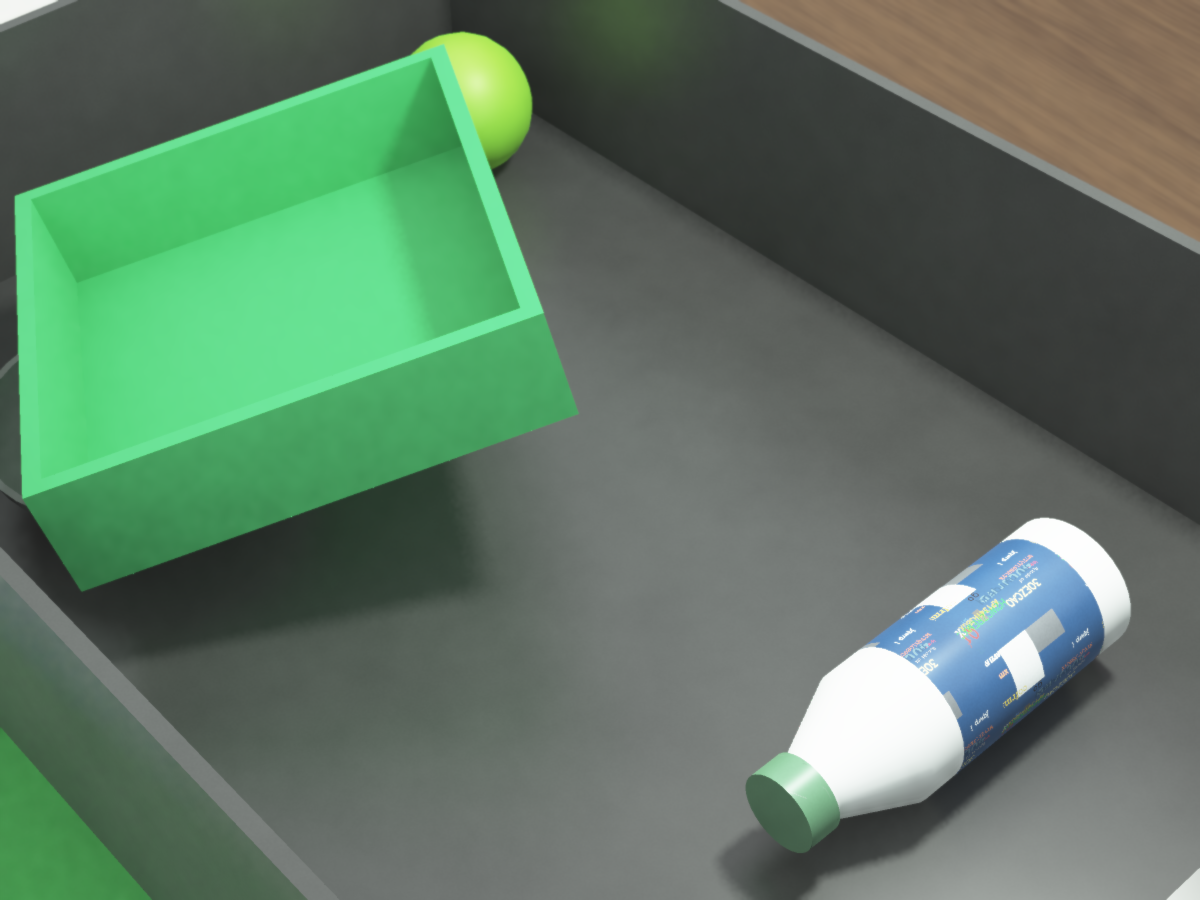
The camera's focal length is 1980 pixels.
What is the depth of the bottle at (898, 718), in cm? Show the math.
Real size ≈ 15.6 cm
Opposite edges: (763, 827), (1105, 553)
Size in the image = √((1105 - 763)² + (827 - 553)²) = 438 px
Depth = focal length × real size / size in the image = 1980 × 15.6 / 438 = 70.5 cm
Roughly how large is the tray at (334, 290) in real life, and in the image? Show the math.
Real size ≈ 18.5 cm
Opposite edges: (20, 403), (511, 228)
Size in the image = √((511 - 20)² + (403 - 228)²) = 521 px
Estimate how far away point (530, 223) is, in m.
0.921
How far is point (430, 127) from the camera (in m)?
0.826
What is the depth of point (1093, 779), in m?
0.680
